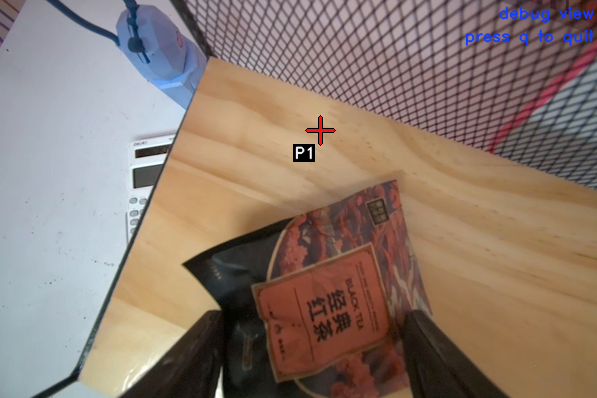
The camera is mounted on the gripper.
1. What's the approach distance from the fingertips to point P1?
About 5.1 centimetres.
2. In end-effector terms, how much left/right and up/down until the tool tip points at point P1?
Left by 0.1 centimetres / up by 6.3 centimetres.
